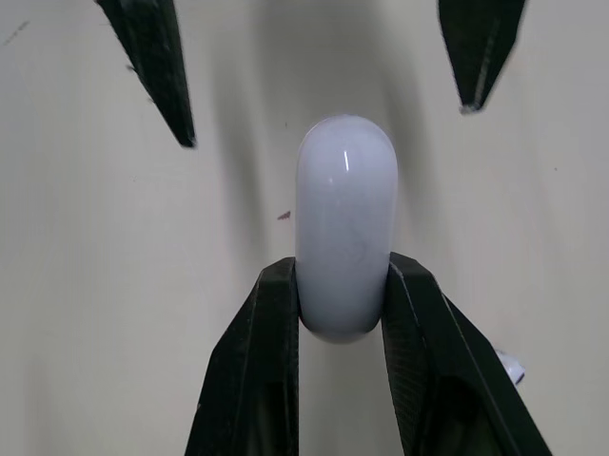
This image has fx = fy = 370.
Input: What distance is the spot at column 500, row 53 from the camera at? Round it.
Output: 9 cm
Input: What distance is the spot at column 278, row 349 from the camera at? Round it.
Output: 6 cm
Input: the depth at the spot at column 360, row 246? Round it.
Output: 7 cm
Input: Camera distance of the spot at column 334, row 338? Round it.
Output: 8 cm
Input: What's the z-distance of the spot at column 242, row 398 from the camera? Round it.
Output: 6 cm
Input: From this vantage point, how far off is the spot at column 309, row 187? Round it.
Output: 7 cm
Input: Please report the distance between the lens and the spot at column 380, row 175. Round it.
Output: 7 cm
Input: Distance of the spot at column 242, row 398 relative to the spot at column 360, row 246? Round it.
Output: 4 cm
